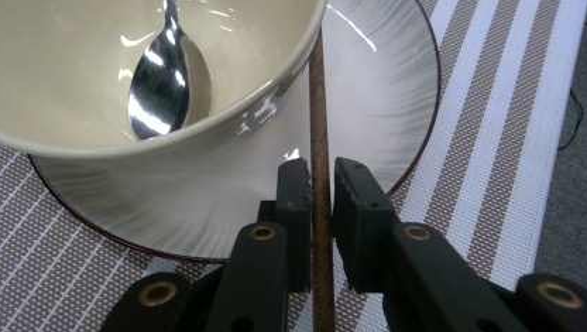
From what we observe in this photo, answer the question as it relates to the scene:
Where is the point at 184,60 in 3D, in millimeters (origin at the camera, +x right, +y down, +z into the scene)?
(-43, -42, 121)

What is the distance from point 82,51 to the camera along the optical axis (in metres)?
0.132

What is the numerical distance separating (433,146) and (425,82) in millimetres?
36

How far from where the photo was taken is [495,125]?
6.31 inches

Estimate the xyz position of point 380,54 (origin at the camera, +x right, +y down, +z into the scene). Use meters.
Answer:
(0.045, -0.057, 0.158)

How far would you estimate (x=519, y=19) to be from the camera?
0.606 feet

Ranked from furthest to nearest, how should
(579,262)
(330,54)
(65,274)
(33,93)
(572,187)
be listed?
(572,187) > (579,262) > (330,54) > (65,274) > (33,93)

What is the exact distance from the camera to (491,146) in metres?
0.156

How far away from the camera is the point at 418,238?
0.225 feet

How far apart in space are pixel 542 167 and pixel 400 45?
9.4cm

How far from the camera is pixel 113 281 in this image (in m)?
0.131

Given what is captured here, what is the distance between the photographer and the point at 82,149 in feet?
0.235

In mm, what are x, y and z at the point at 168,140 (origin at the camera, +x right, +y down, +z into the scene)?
(-30, -6, 73)

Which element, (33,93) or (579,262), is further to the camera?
(579,262)

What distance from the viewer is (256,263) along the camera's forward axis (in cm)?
6.1

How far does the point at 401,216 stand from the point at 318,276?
7.3 centimetres

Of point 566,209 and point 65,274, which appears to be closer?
point 65,274

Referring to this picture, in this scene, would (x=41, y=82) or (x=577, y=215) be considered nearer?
(x=41, y=82)

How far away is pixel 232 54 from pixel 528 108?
0.524 feet

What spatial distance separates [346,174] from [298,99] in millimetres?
74

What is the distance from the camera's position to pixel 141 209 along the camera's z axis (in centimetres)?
12.5

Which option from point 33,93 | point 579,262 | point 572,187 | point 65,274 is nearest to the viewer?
point 33,93

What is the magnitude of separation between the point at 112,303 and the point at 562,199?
1.050 metres
